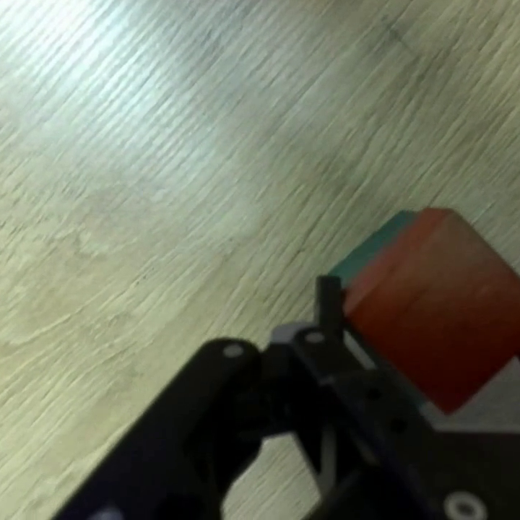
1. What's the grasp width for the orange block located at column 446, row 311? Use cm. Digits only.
4.6
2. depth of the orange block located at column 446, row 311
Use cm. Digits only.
14.3
